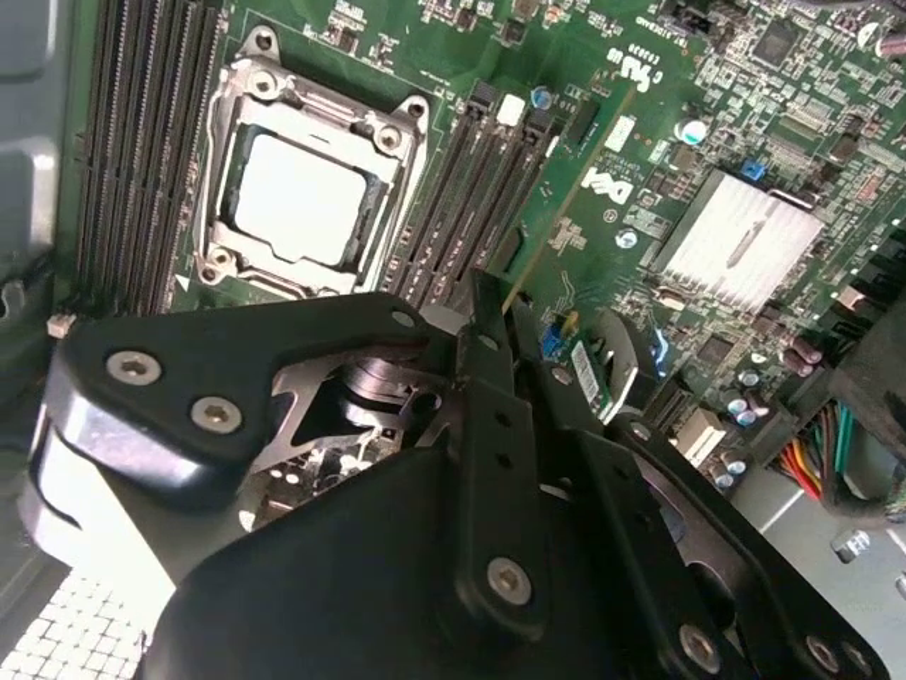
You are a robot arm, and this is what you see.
[request] If this photo were rotated 180 degrees, would the socket end up right of centre?
[reply] yes
[request] In a left-to-right mirrored copy of this picture, which half holds the socket: right or left?
[reply] right
